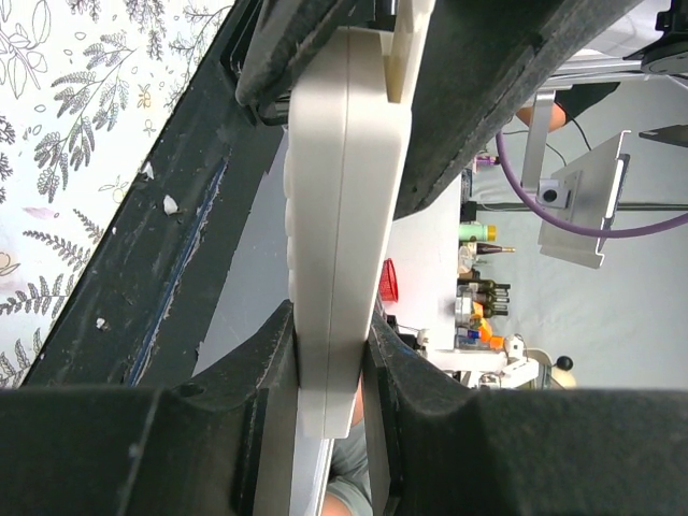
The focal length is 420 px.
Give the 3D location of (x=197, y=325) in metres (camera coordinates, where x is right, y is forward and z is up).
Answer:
(-0.103, 0.314, -0.047)

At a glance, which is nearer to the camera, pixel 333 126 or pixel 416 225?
pixel 333 126

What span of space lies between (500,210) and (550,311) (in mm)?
709

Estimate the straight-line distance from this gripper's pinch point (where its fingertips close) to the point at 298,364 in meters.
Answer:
0.034

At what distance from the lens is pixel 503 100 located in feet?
0.259

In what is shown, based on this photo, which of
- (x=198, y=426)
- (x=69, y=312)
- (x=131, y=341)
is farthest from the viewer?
(x=131, y=341)

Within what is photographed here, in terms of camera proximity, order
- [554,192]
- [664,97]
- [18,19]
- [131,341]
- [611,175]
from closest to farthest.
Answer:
1. [18,19]
2. [131,341]
3. [611,175]
4. [554,192]
5. [664,97]

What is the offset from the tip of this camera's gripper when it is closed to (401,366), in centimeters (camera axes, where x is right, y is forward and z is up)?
(1.5, -6.0, -0.4)

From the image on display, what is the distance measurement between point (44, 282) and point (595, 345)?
274.2cm

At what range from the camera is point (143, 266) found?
263 mm

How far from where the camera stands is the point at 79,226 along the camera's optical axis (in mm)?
214

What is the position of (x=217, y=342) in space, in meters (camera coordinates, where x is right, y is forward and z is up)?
(-0.096, 0.344, -0.066)

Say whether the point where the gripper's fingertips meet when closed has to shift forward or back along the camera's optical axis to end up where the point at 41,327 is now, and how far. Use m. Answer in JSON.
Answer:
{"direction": "forward", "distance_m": 0.047}

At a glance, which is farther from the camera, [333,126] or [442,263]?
[442,263]

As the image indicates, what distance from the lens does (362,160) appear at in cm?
6.6

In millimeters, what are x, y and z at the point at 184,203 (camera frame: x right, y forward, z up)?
(-107, 299, 41)

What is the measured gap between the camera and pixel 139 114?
250 millimetres

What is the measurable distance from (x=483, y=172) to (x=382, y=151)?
2.967 m

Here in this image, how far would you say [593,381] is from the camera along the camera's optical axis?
2.316m

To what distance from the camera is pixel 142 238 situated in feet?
0.857

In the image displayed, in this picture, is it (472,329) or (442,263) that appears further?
(442,263)

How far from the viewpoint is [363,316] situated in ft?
0.331

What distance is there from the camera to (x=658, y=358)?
230.4cm

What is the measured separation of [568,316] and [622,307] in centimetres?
30.8

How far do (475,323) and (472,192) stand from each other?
3.090 ft

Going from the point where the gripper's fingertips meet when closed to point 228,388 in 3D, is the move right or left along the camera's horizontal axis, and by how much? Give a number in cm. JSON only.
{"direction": "left", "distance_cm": 1.8}

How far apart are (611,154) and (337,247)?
67.0cm
